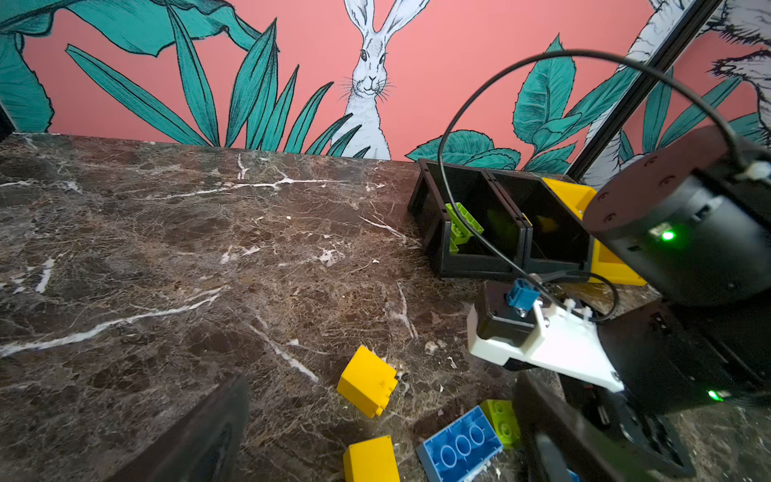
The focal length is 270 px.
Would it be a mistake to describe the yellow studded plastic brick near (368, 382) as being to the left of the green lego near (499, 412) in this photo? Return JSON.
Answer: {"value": "no"}
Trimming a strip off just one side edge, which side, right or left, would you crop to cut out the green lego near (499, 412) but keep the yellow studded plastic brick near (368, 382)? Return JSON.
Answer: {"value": "right"}
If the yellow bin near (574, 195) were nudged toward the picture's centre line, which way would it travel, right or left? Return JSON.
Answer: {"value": "left"}
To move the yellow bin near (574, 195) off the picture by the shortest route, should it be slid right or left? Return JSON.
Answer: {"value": "right"}
